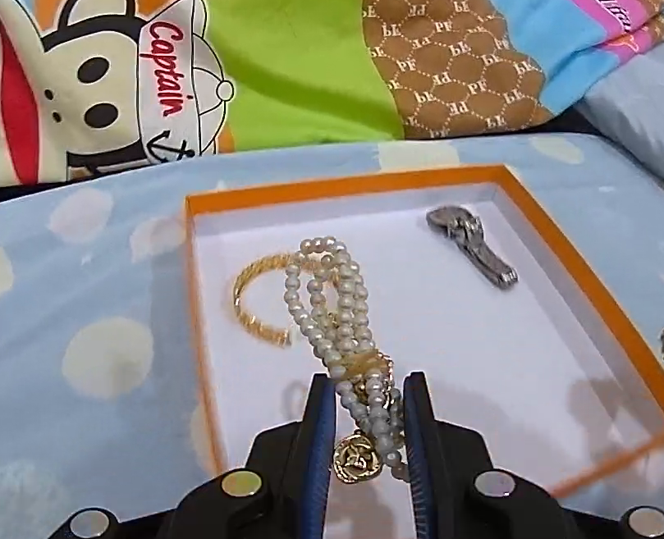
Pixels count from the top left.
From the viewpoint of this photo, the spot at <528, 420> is 0.22m away.
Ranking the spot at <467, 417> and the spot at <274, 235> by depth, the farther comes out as the spot at <274, 235>.
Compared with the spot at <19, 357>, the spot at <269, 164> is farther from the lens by 0.12m.
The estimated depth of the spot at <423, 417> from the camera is 0.10m.
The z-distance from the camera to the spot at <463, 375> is 0.24m.
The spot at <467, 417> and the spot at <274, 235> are 0.15m apart.
